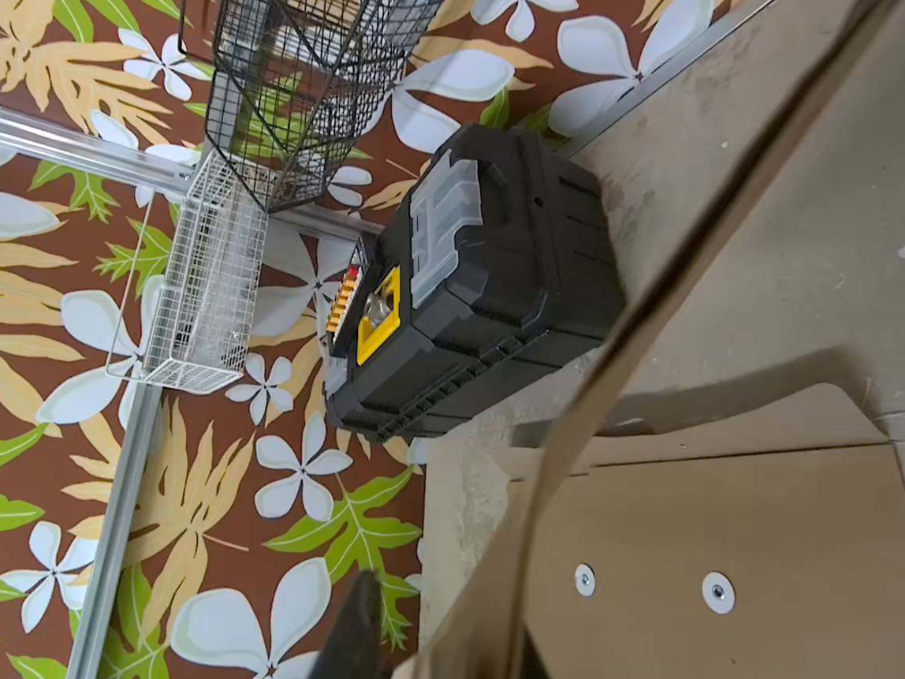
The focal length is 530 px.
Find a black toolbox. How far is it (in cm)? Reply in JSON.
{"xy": [481, 292], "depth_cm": 43.9}
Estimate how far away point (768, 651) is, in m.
0.342
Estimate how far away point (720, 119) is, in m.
0.463
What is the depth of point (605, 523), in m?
0.477
